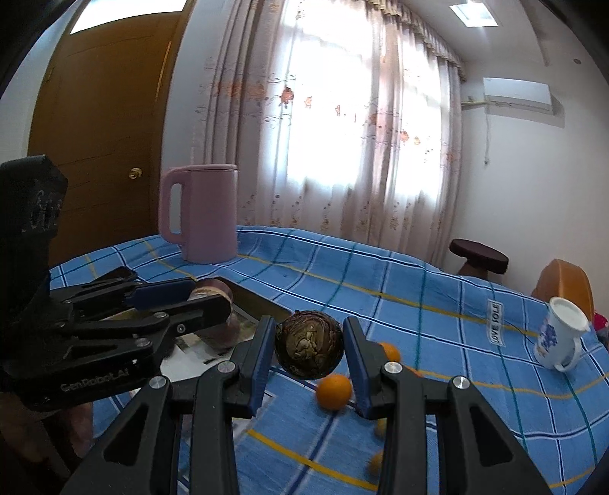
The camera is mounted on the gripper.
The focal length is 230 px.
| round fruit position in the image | (309, 349) |
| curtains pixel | (343, 133) |
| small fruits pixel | (334, 387) |
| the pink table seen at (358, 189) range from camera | no pink table visible |
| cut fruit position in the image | cut fruit not visible |
